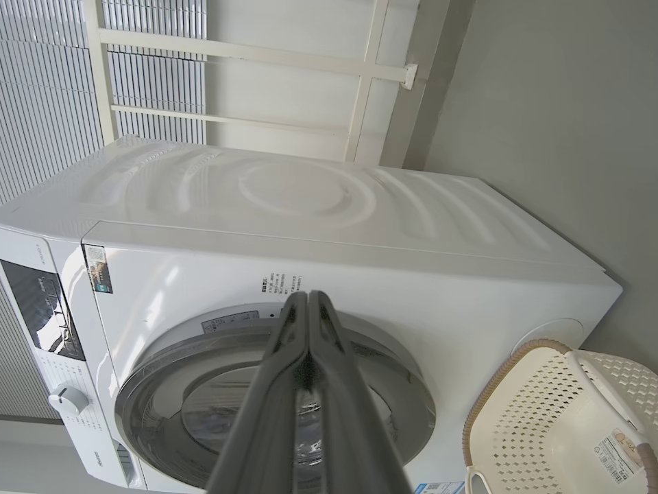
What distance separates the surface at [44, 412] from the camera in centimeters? ~185.6 cm
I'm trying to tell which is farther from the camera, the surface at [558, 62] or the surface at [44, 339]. The surface at [558, 62]
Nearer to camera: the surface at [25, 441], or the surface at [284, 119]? The surface at [284, 119]
